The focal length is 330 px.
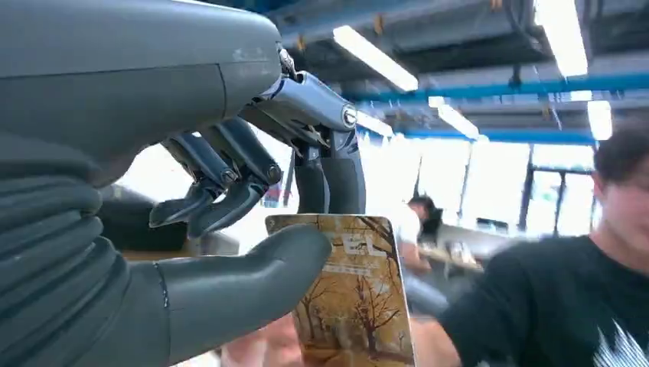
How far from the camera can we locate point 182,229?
0.739 m
